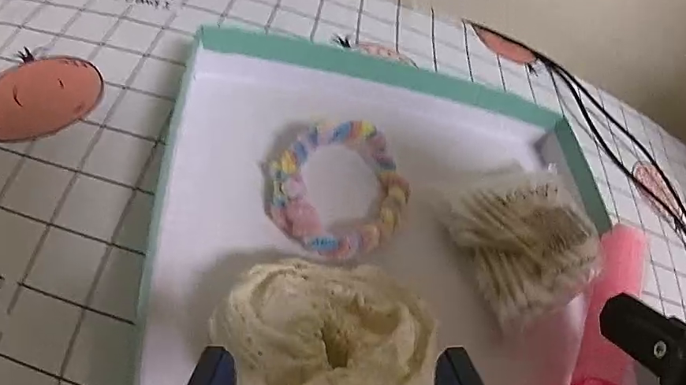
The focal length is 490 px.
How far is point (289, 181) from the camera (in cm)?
20.4
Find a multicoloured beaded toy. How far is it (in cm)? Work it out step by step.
Position in the image: (292, 211)
Opposite edges: (295, 141), (384, 241)
Span in the image = √((384 - 295)² + (241 - 141)²) = 134 px
True span ≈ 5.8 cm
Depth = focal length · true span / span in the image = 490 · 5.8 / 134 = 21.2 cm
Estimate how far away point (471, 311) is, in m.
0.21
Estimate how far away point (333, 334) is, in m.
0.16
